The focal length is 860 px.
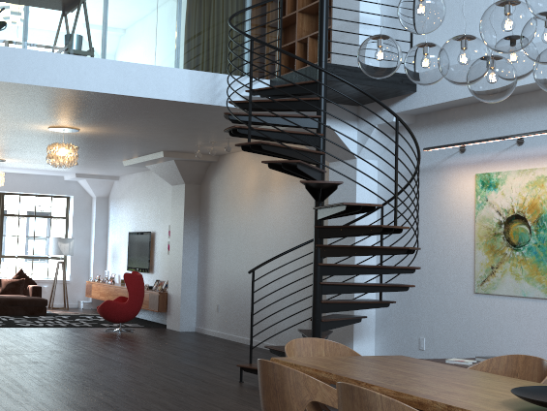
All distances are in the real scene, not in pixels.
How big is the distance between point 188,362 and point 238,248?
3174mm

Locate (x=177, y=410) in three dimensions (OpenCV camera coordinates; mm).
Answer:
(-831, 1767, 7439)

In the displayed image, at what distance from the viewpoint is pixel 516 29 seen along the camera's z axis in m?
3.77

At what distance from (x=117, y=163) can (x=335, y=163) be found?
21.4 ft

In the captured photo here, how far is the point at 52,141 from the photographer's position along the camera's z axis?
12.9 m

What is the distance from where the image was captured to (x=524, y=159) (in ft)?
27.7

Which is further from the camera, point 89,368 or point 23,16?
point 89,368

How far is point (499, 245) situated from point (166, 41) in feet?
13.3

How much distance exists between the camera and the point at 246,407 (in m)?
7.76

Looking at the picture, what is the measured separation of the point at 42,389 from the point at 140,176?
9871 millimetres

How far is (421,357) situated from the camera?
961 cm

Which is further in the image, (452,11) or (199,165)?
(199,165)

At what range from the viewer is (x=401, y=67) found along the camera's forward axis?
10.2m

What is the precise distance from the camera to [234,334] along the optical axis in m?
13.6

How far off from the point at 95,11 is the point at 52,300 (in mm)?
11016

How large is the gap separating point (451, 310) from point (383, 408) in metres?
5.81

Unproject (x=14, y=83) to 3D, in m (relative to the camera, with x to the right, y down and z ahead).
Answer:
(-2.61, -1.22, 8.43)

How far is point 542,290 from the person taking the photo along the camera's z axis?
8.15 m

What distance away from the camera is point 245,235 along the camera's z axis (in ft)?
44.0

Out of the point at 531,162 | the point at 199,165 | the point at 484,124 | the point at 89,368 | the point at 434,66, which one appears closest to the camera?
the point at 434,66

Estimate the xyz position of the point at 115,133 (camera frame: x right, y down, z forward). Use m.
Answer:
(-2.22, -1.01, 11.91)

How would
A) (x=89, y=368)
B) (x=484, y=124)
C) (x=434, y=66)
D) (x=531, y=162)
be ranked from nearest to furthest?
(x=434, y=66)
(x=531, y=162)
(x=484, y=124)
(x=89, y=368)

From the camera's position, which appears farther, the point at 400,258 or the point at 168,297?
the point at 168,297
